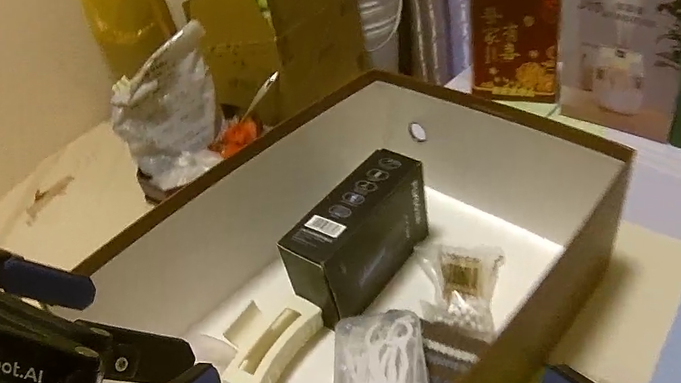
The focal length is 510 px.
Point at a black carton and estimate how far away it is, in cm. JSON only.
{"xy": [339, 257], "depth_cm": 33.7}
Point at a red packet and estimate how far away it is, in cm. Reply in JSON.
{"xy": [515, 1], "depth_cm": 49.6}
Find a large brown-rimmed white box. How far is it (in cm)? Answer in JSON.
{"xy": [523, 184], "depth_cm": 39.7}
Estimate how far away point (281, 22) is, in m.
1.03
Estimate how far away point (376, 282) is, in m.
0.39
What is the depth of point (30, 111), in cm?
121.0
